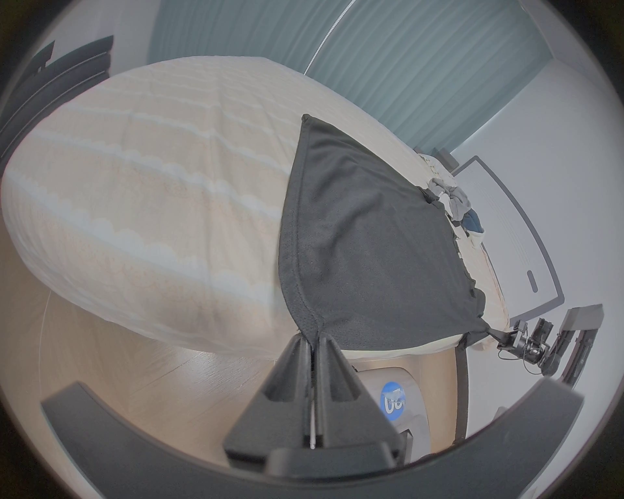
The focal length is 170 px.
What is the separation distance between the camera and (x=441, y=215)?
0.490 meters

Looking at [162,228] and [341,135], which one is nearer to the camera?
[162,228]

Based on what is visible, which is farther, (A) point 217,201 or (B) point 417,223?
(B) point 417,223

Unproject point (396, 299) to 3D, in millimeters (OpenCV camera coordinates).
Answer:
(102, 60, 184)

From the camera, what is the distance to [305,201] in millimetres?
176

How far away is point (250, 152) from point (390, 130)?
1.867m

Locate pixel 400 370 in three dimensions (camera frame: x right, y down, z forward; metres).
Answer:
(0.248, 0.336, 0.371)

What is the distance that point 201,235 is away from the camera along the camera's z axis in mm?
112

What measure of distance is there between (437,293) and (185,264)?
35.2 centimetres

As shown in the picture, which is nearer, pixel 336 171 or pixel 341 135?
pixel 336 171

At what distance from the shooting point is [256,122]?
0.714 feet

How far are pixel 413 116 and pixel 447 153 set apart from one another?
1.868 ft

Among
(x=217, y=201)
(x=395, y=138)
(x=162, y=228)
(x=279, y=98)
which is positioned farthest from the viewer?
(x=395, y=138)

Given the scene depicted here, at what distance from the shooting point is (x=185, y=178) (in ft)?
0.400

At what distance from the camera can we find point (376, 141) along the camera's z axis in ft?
1.766

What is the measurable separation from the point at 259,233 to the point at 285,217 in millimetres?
29

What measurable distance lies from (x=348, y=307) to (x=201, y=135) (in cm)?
24.6

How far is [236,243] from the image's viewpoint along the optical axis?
0.125 metres

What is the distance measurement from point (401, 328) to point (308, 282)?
0.426 ft

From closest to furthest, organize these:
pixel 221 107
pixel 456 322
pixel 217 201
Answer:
pixel 217 201 → pixel 221 107 → pixel 456 322

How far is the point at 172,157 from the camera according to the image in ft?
0.400

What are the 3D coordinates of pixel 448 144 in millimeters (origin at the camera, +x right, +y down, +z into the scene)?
(1561, -1206, 1391)

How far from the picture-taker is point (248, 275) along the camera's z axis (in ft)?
0.396
